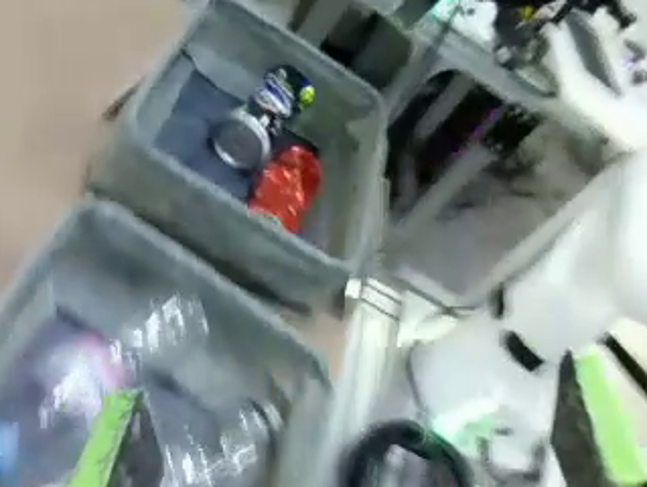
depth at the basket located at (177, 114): 0.692 m.
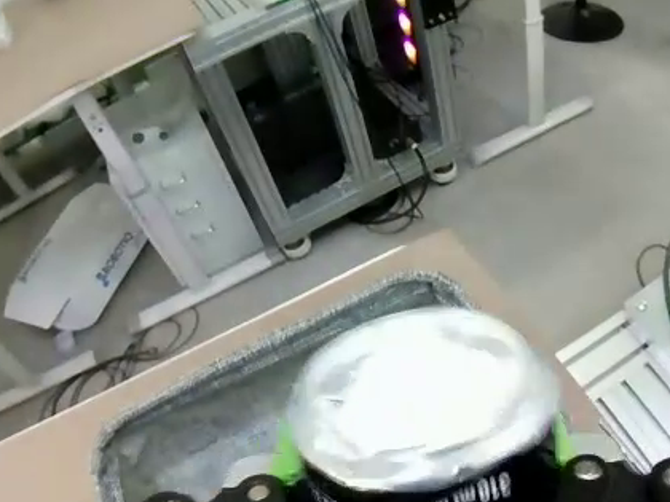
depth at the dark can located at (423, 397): 0.108 m.
